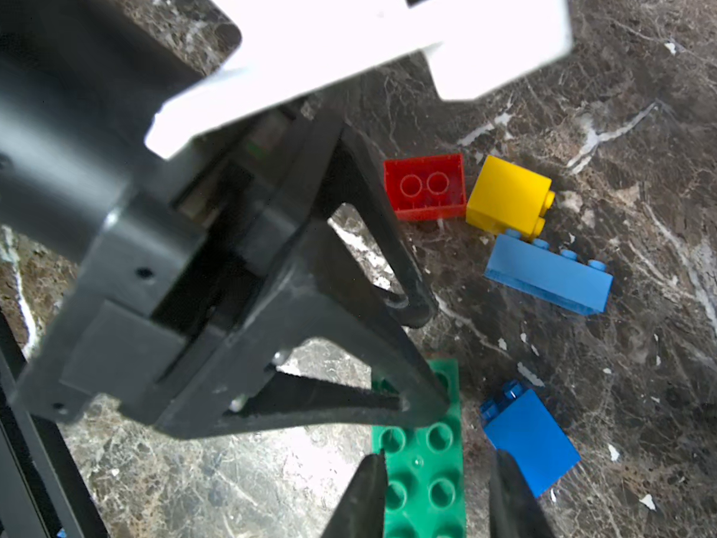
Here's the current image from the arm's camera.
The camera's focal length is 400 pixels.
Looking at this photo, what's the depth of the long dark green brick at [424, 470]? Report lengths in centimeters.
13.5
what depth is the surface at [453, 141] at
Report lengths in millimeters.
253
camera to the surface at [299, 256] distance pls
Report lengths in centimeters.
9.2
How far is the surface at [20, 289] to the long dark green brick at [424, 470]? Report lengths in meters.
0.302
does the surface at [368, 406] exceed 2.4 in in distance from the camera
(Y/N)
Y
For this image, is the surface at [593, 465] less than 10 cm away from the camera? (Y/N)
N
